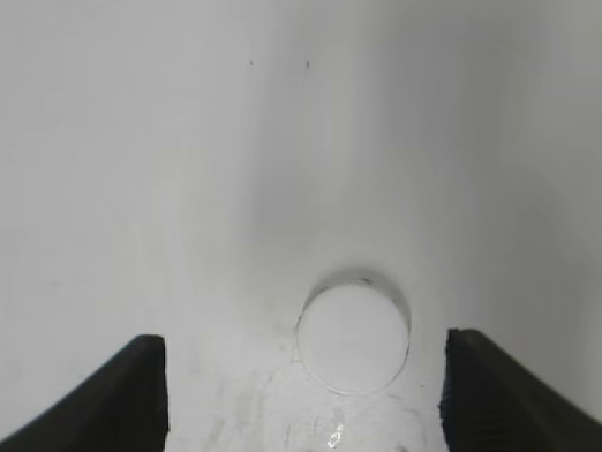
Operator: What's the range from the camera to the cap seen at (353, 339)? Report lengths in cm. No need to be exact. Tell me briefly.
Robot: Close to 20 centimeters.
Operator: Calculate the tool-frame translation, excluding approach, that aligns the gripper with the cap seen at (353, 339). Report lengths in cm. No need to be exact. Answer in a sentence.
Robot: Move 2 centimeters right and 4 centimeters down.
